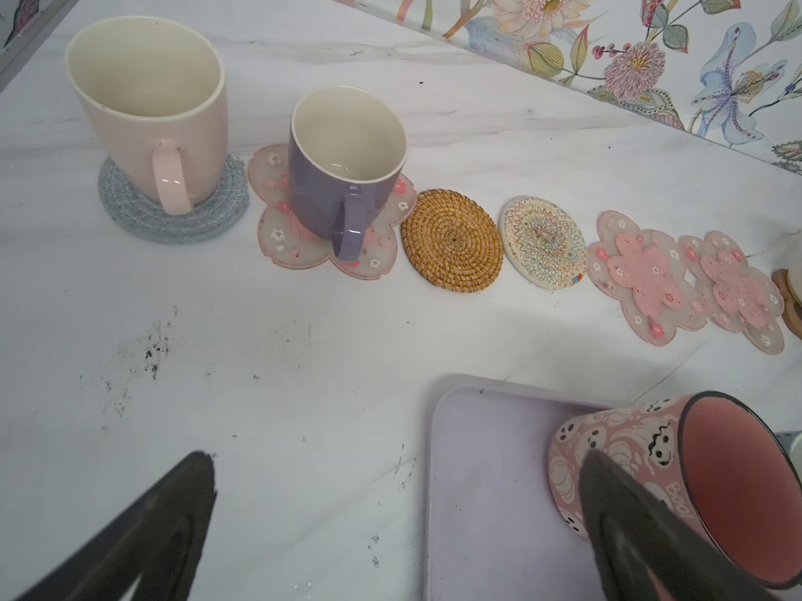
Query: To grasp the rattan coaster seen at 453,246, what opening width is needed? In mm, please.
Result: Approximately 99 millimeters
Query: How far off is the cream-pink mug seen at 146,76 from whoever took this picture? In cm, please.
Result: Approximately 25.6 centimeters
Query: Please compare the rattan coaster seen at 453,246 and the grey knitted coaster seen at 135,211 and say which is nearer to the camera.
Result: The grey knitted coaster
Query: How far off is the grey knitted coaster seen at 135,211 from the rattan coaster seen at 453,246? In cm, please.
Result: Approximately 26.5 centimeters
